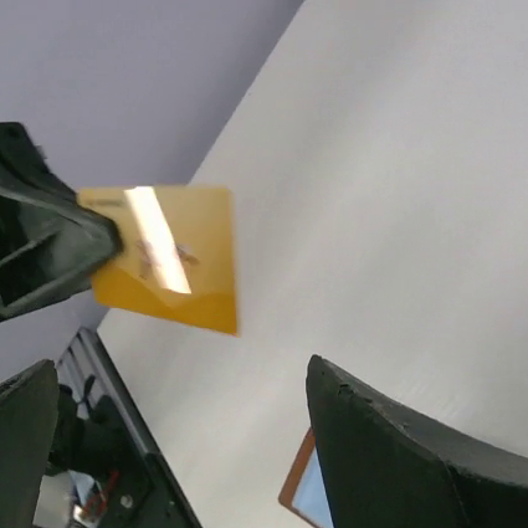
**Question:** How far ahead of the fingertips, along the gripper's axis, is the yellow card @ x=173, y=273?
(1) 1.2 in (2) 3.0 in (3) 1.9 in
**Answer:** 3

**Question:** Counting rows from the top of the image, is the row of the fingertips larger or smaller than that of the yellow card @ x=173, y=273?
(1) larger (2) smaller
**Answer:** 1

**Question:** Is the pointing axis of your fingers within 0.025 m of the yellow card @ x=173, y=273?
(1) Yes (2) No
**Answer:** 1

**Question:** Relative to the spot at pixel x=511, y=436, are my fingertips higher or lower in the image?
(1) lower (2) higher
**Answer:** 2

